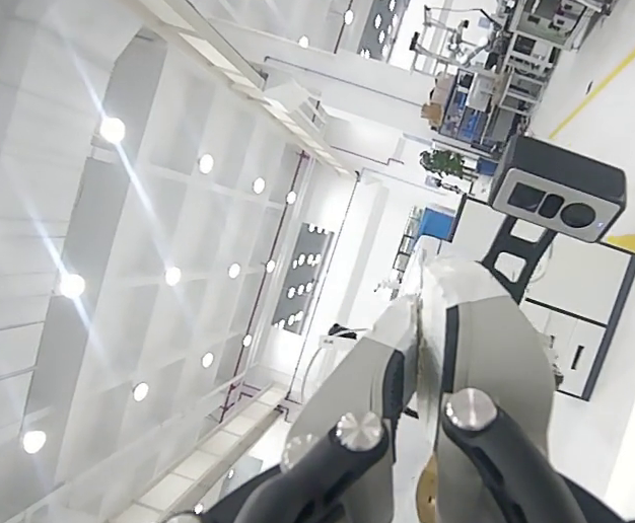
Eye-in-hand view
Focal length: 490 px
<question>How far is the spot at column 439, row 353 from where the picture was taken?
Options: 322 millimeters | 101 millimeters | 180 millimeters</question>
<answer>101 millimeters</answer>
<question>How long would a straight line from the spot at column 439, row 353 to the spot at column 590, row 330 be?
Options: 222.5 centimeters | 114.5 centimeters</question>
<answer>222.5 centimeters</answer>
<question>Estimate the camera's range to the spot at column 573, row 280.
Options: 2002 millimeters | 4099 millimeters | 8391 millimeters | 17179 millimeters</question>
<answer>2002 millimeters</answer>
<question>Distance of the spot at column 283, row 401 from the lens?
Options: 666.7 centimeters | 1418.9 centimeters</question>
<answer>666.7 centimeters</answer>
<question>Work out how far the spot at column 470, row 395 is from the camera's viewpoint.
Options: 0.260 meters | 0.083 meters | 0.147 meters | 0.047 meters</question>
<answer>0.083 meters</answer>
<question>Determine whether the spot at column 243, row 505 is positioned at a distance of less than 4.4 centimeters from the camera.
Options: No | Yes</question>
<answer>No</answer>
